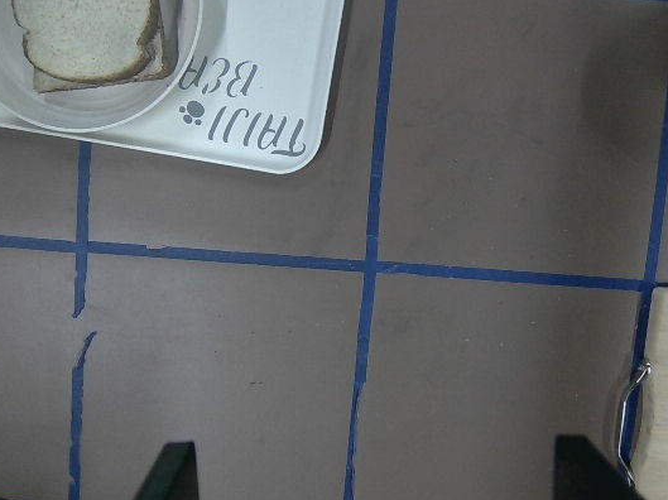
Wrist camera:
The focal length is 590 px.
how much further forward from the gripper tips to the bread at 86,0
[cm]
29.8
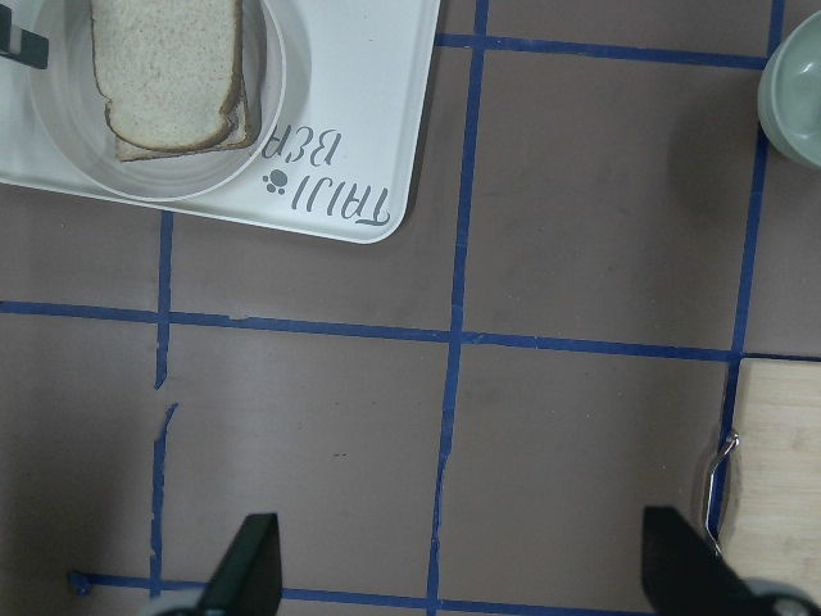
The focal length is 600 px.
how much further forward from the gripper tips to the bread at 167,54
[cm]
29.9
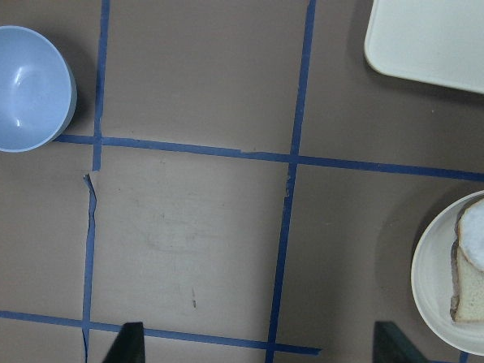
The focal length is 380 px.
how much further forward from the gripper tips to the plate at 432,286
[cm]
28.8
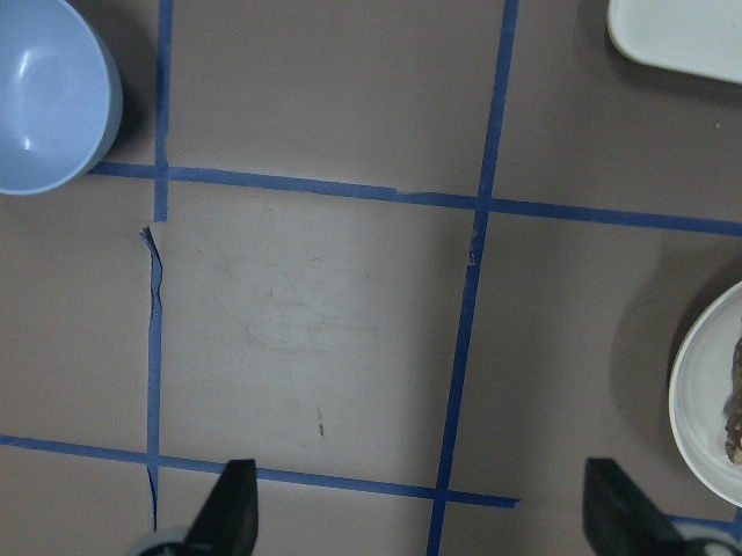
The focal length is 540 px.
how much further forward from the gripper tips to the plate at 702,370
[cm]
24.1
